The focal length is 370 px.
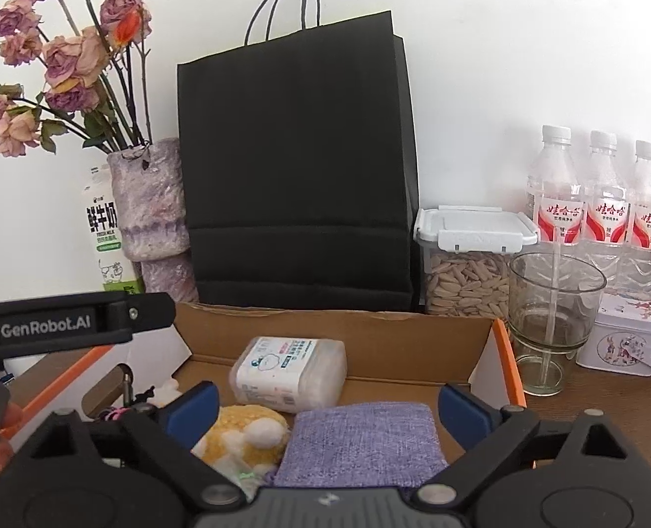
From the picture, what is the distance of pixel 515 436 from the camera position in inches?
2.71

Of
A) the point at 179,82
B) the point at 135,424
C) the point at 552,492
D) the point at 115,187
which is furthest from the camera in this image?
the point at 115,187

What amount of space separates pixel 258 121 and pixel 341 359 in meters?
0.240

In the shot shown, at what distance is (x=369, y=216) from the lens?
0.331m

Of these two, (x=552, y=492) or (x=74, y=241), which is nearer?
(x=552, y=492)

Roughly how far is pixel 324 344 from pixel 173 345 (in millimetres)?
165

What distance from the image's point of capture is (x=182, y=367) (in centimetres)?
35.4

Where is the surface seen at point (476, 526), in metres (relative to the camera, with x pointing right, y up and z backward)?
(0.023, -0.040, -0.042)

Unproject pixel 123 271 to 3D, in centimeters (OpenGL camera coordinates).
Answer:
(-30.7, -0.6, -50.0)

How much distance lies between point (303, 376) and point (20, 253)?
100.6 centimetres

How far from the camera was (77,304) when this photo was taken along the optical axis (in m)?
0.103

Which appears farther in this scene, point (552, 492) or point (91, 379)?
point (91, 379)

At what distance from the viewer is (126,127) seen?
1.284 ft

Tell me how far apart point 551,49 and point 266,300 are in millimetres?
440

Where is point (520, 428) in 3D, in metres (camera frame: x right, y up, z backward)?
(0.047, -0.038, -0.072)

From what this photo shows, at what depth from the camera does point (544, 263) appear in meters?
0.290

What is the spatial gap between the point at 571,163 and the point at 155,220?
474 millimetres

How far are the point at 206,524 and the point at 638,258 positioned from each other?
451 millimetres

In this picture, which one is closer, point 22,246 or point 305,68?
point 305,68

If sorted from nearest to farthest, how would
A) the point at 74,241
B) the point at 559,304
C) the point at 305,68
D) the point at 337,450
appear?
1. the point at 337,450
2. the point at 559,304
3. the point at 305,68
4. the point at 74,241

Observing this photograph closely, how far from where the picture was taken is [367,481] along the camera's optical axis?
137 millimetres

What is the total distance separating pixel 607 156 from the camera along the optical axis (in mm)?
299

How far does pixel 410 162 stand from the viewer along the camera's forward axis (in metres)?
0.343
